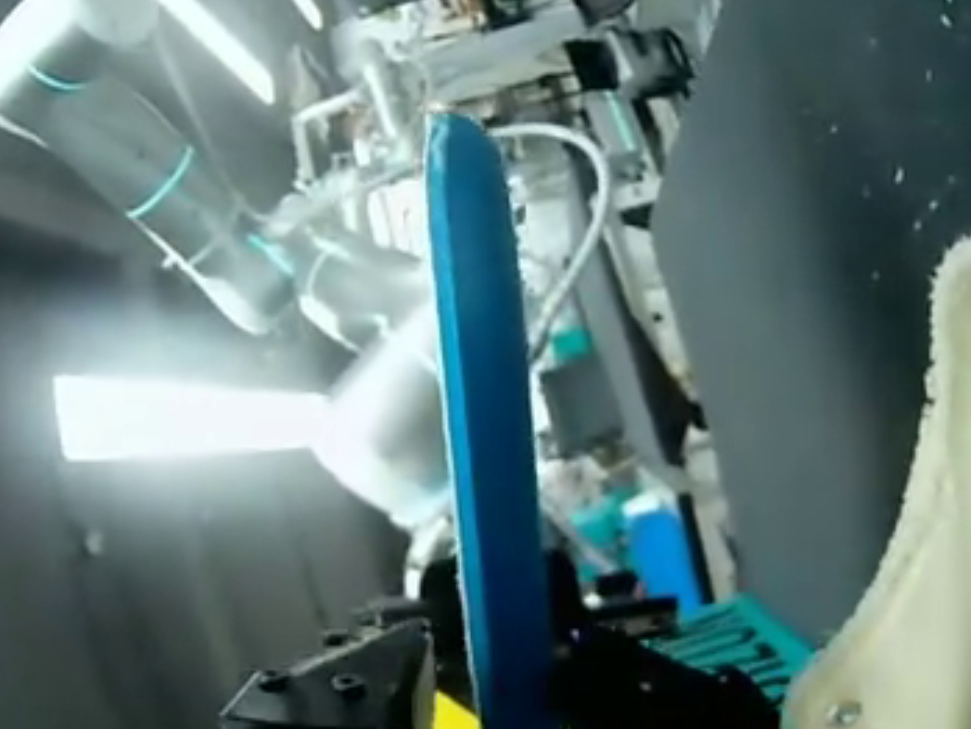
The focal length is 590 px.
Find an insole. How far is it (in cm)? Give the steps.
Location: (474, 432)
Edge pixels: (462, 598), (545, 589)
Size in pixels = √((545 - 462)² + (598 - 589)²) = 83 px
Physical size ≈ 1.2 cm
Depth = focal length · physical size / size in pixels = 590 · 1.2 / 83 = 8.5 cm
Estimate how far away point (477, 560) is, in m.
0.080
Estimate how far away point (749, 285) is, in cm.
36.7
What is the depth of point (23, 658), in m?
1.734
